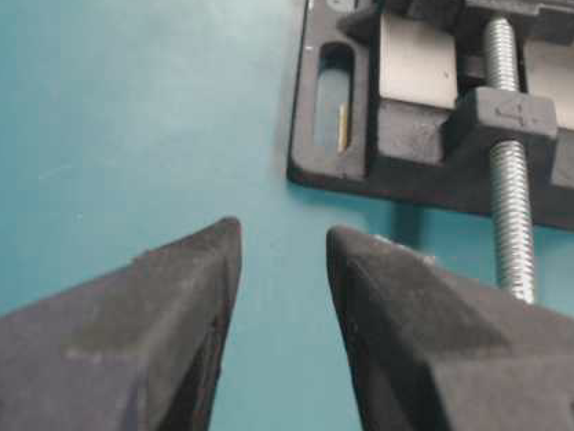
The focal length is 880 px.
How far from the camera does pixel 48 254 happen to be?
1.078 ft

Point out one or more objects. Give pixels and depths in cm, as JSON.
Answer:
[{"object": "bright threaded metal screw", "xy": [508, 214], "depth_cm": 32.0}]

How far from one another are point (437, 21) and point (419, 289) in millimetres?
319

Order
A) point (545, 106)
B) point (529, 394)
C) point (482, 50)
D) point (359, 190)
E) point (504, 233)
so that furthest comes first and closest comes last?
point (482, 50), point (359, 190), point (545, 106), point (504, 233), point (529, 394)

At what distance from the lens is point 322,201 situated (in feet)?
1.20

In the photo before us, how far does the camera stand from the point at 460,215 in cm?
37.5

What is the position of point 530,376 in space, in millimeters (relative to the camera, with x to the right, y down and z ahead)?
(21, 14, 77)

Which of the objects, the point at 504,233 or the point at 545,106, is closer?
the point at 504,233

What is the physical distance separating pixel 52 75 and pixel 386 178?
0.15 meters

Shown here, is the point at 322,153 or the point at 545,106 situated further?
the point at 322,153

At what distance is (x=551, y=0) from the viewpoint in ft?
1.29

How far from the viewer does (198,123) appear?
1.256 ft

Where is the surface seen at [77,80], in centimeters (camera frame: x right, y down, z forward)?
(-9.3, -6.0, 38.7)

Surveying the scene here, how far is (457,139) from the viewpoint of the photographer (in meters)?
0.35

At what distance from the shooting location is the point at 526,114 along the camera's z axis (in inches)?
13.37

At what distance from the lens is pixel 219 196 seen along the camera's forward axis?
35.9cm

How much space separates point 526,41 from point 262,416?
0.711 ft
